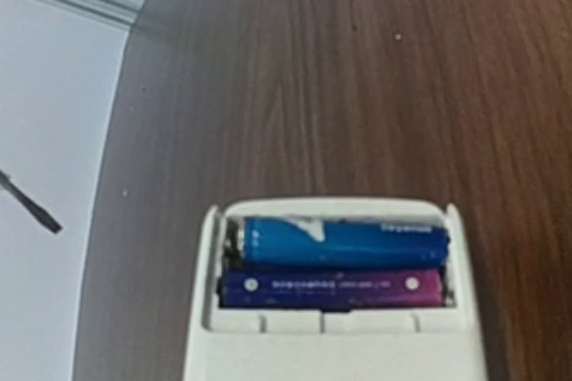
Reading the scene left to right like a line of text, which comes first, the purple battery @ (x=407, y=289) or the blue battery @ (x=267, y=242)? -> the blue battery
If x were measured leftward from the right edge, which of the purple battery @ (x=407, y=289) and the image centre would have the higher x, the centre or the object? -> the centre
